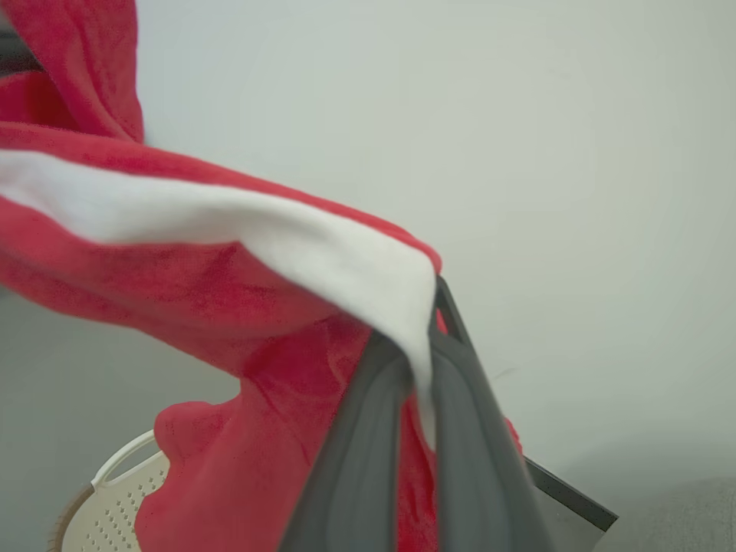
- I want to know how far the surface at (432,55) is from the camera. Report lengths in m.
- 0.466 metres.
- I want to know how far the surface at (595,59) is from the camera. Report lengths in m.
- 0.350 metres.
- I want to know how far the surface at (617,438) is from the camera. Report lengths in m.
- 0.470 metres.
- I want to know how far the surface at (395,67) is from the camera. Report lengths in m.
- 0.508 metres.
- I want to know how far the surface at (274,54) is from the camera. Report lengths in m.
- 0.645 metres.
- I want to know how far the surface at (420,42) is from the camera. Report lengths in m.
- 0.469 metres.
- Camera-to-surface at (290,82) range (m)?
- 0.642 metres.
